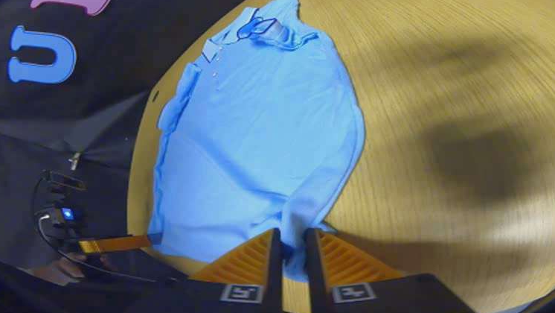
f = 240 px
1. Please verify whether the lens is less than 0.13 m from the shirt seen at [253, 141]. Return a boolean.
false
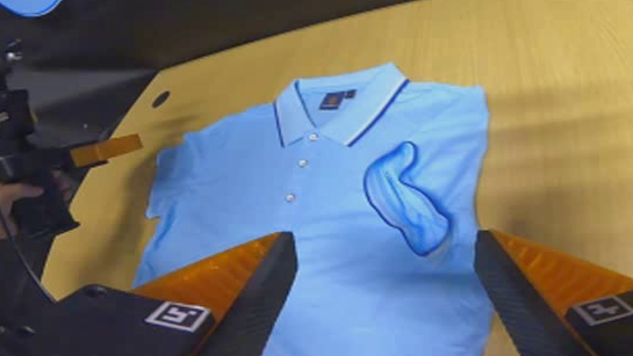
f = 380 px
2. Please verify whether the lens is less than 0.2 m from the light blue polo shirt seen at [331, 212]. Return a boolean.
false
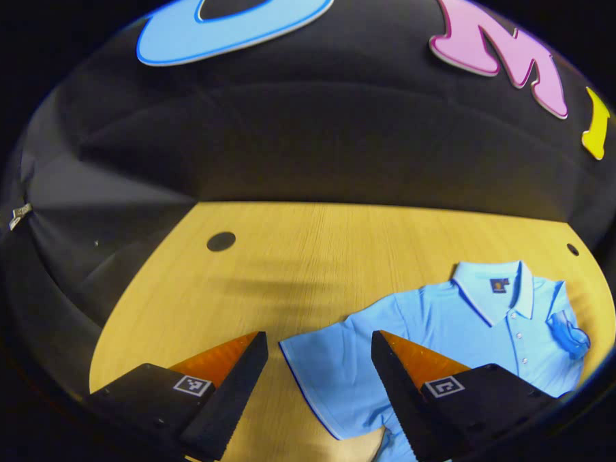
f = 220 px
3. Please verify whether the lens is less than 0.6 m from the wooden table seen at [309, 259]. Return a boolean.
true
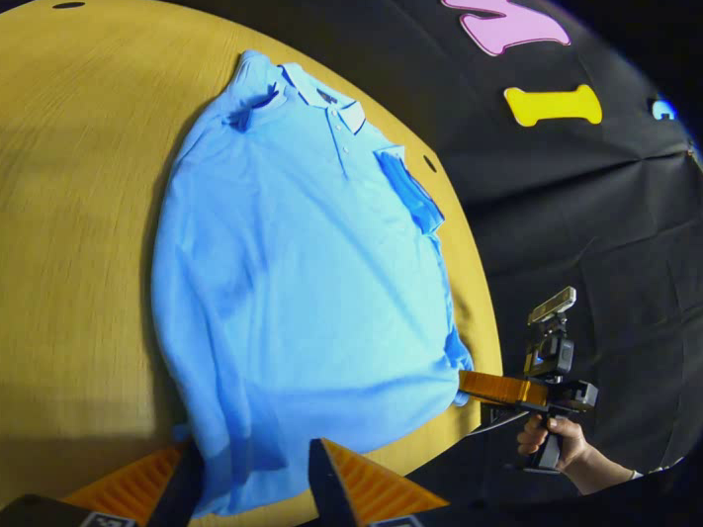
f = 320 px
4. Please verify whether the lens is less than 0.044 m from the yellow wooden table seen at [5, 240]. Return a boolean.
false
